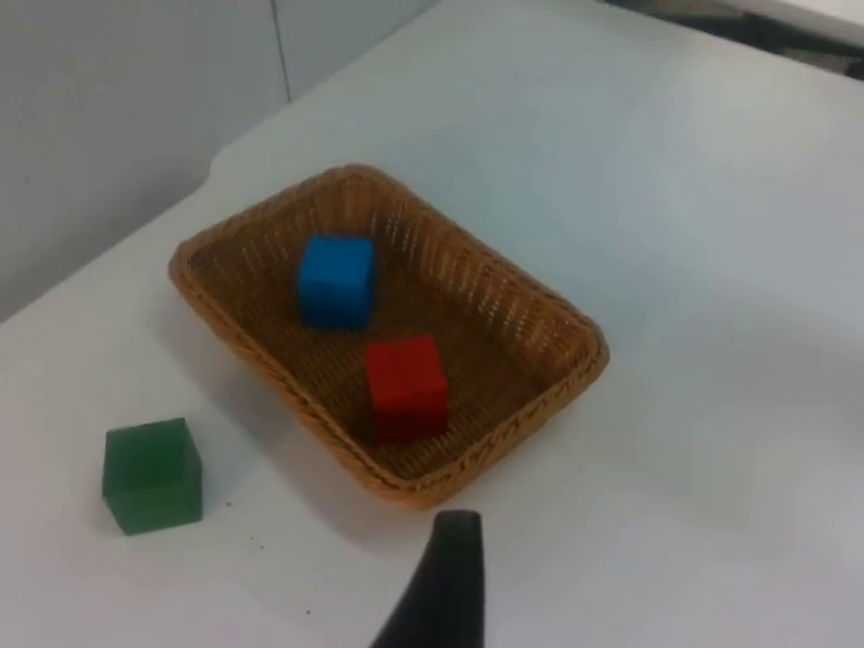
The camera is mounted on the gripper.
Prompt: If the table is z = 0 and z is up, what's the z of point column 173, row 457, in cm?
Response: 5.0

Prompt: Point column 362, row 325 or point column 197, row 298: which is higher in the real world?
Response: point column 197, row 298

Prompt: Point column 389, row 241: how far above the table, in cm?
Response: 2.6

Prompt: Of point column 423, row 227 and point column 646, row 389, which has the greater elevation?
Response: point column 423, row 227

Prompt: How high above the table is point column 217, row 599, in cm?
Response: 0.0

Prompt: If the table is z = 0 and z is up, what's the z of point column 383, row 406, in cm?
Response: 5.5

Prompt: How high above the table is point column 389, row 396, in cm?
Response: 6.1

